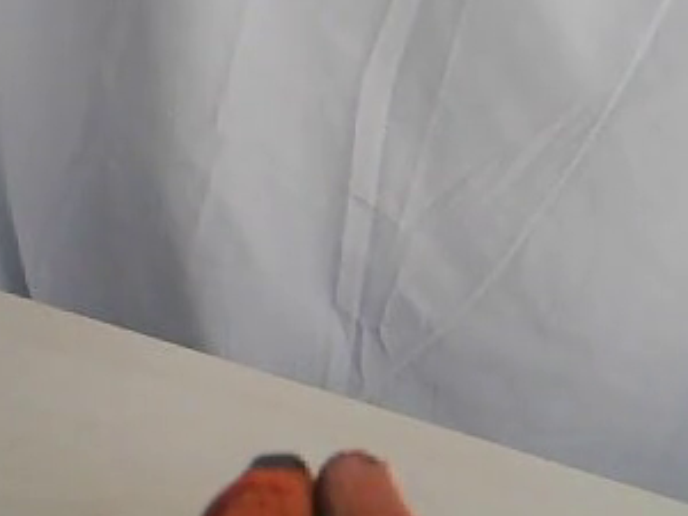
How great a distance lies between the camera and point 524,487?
0.67 meters

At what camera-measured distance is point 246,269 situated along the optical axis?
0.81 meters

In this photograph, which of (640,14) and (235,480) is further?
(640,14)

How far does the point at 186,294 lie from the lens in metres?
0.82

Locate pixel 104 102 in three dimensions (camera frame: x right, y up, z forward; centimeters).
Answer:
(-16.8, 10.9, 78.3)

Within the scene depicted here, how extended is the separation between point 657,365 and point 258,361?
0.950ft

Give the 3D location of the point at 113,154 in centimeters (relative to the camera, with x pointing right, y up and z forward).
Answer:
(-16.4, 7.3, 79.5)

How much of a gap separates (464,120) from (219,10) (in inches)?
7.21

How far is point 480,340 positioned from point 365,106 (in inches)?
7.58

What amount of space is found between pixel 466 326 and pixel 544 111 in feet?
0.55

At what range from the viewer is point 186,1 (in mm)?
744

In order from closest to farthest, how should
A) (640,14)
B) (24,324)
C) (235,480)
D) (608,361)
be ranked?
(235,480), (24,324), (640,14), (608,361)

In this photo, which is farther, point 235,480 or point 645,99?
point 645,99

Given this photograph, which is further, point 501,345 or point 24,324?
point 501,345

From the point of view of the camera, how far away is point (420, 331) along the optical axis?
2.717ft

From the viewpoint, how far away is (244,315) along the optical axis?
82.1 cm

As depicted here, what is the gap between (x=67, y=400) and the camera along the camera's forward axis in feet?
1.95

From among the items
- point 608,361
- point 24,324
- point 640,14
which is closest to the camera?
point 24,324

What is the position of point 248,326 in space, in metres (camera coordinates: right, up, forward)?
(-0.070, -0.050, 0.824)

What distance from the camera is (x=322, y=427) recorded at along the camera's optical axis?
0.66m

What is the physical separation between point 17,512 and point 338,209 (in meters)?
0.36

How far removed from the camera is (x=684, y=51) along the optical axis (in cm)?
75.6
